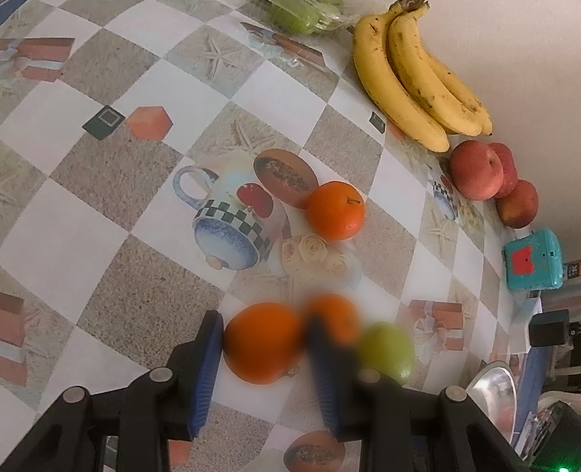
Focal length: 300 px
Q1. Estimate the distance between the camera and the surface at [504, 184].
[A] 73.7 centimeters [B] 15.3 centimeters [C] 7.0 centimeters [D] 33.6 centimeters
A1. D

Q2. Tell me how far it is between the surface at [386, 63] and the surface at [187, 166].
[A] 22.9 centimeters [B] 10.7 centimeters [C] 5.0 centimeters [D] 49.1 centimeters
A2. A

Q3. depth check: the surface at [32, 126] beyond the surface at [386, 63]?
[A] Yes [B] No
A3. B

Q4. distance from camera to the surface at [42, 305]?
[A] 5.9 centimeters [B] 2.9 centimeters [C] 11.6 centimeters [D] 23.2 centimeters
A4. C

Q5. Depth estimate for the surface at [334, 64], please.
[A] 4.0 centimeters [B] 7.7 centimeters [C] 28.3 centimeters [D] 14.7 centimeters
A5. C

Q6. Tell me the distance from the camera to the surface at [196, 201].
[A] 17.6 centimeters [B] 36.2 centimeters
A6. A

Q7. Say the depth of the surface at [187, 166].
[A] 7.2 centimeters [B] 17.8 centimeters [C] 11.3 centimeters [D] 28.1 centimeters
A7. B

